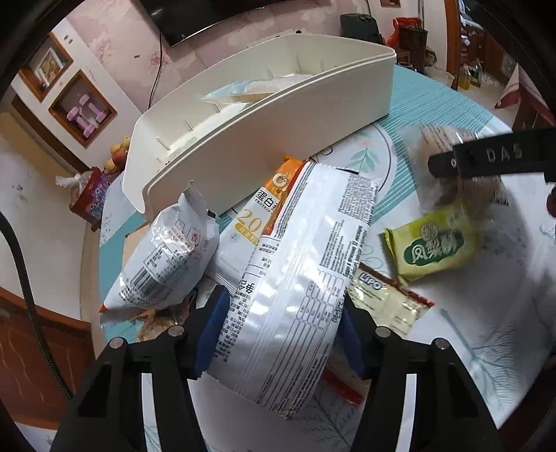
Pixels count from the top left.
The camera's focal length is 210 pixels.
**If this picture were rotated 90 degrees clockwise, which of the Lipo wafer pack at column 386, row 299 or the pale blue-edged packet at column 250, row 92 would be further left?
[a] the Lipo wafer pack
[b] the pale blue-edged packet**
a

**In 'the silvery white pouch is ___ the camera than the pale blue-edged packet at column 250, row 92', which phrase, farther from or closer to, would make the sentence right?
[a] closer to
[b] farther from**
a

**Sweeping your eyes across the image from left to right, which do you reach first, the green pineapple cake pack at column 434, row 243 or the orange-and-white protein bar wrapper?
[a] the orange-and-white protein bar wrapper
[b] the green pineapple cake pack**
a

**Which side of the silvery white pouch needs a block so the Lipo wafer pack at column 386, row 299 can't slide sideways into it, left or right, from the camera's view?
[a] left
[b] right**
b

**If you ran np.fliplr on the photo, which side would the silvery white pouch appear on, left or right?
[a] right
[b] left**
a

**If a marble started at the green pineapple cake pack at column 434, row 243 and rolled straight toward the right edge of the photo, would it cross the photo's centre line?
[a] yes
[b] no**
b

